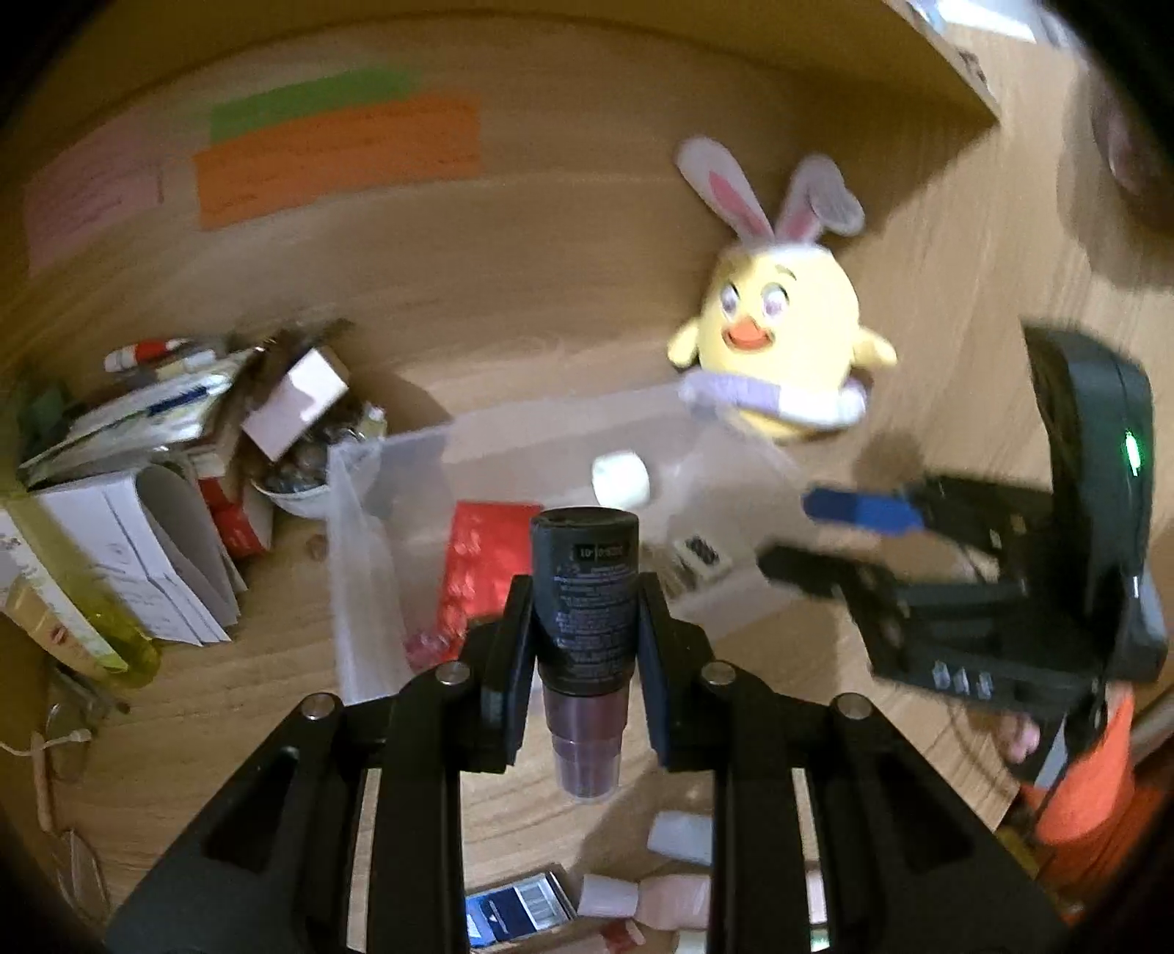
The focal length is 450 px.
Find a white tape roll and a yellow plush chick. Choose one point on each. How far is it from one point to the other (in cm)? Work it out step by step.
White tape roll: at (621, 485), depth ≈ 29.5 cm
Yellow plush chick: at (780, 312), depth ≈ 31.5 cm
Difference in the image plane ≈ 18.5 cm
Depth difference = 31.5 − 29.5 = 2.0 cm
Total distance = √(difference in the image plane² + depth difference²) = √(18.5² + 2.0²) = 18.6 cm
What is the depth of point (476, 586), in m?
0.242
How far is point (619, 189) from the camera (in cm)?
31.8
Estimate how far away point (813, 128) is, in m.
0.309
